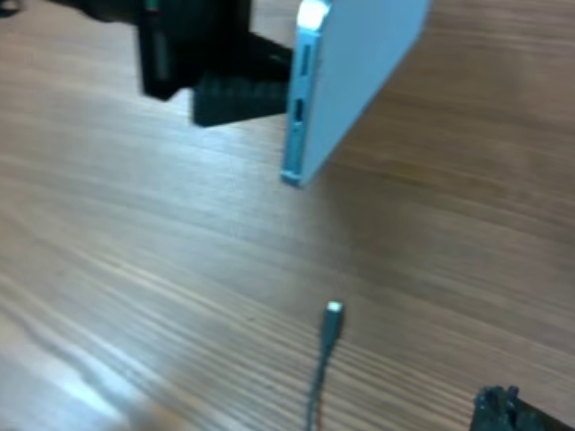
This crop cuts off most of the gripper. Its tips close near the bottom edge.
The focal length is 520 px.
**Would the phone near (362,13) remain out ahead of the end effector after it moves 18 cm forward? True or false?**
false

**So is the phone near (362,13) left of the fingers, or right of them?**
right

